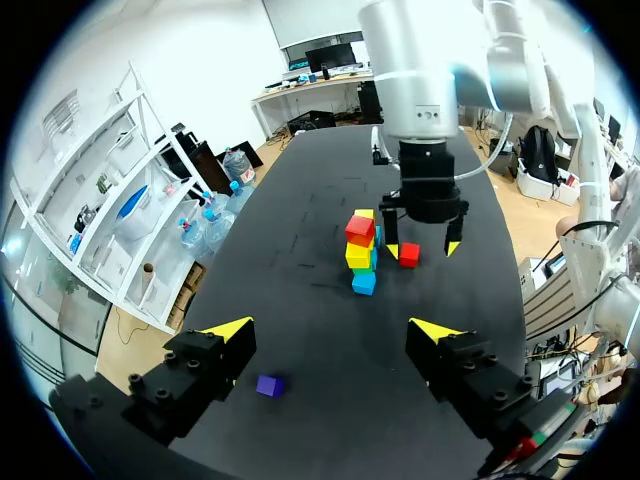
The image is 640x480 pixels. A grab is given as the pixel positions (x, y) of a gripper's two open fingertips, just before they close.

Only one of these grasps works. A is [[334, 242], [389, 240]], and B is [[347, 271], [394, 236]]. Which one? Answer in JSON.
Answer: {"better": "A", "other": "slips"}

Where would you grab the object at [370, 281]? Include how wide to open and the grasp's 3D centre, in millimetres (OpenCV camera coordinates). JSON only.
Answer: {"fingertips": [[343, 246], [378, 246]], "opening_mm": 50, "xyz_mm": [43, 3, 293]}

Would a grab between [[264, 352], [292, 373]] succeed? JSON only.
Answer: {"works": false, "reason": "misses"}

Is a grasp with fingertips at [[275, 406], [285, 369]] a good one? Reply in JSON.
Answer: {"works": true}

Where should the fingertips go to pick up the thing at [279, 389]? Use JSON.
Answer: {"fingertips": [[270, 407], [278, 364]]}

